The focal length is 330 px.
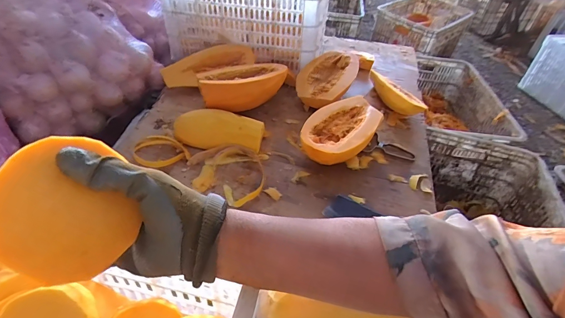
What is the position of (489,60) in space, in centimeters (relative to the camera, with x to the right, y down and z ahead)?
(129.8, -61.5, 206.3)

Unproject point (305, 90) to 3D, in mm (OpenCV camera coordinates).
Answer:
(66, -195, 937)

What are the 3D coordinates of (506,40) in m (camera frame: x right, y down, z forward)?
(1.541, -0.812, 2.262)

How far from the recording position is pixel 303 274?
267 mm

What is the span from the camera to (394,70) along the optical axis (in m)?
1.18

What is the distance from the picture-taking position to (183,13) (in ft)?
3.27

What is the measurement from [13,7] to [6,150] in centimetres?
35.4

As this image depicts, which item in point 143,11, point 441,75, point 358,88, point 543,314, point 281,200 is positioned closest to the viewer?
point 543,314

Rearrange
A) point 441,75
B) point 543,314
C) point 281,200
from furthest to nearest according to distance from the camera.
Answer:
1. point 441,75
2. point 281,200
3. point 543,314

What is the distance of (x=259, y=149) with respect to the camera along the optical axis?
2.674 feet

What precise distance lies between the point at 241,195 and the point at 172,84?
1.550ft

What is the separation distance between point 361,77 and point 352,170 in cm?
48.7

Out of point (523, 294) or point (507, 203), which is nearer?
point (523, 294)

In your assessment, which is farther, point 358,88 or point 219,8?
point 358,88

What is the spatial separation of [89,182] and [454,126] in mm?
1317

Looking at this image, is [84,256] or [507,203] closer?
[84,256]

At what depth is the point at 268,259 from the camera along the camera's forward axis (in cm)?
26.7

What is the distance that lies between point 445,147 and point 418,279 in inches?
33.03

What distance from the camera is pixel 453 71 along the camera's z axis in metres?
1.41

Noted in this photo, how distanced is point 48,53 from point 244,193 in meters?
0.61

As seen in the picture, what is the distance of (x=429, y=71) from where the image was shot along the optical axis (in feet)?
4.62

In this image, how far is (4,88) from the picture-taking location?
0.80m

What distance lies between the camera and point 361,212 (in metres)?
0.71
